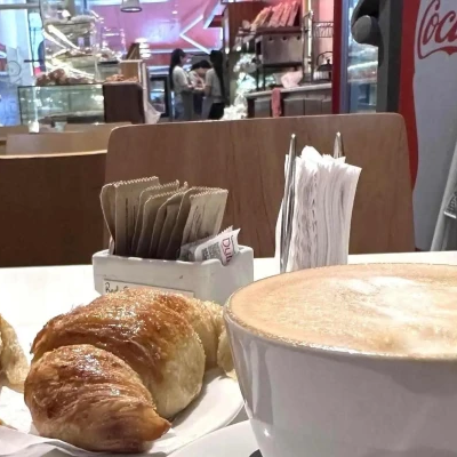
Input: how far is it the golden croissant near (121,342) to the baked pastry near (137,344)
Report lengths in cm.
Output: approximately 0.6 cm
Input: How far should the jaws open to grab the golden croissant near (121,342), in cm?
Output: approximately 5.7 cm
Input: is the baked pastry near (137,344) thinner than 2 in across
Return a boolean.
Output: false
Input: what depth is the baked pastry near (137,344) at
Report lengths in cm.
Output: approximately 36.2 cm
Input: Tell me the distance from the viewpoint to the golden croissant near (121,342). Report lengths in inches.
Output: approximately 14.2 in
